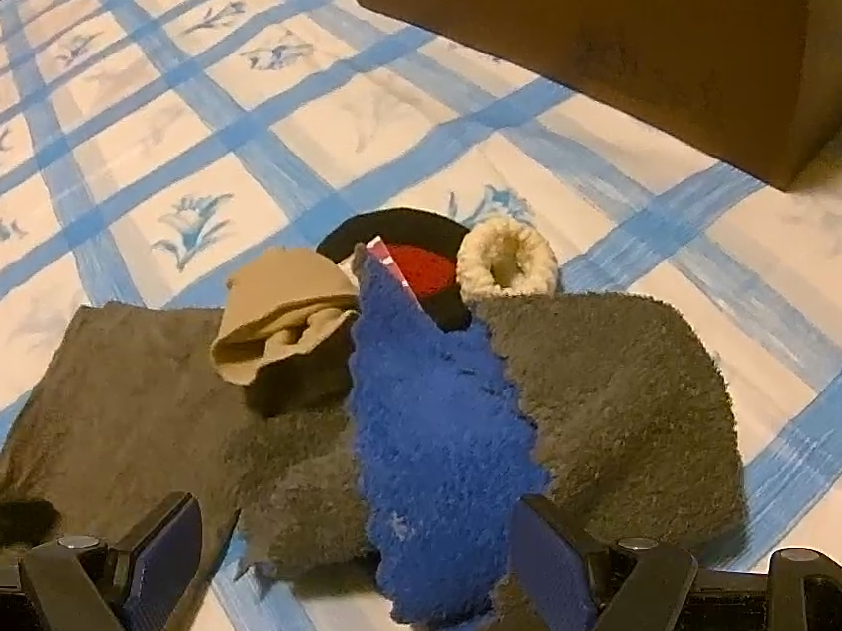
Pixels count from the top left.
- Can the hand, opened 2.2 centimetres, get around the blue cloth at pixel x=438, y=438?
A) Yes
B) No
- B
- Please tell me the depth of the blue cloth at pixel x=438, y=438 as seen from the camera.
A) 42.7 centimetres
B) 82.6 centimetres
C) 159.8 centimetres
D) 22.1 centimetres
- D
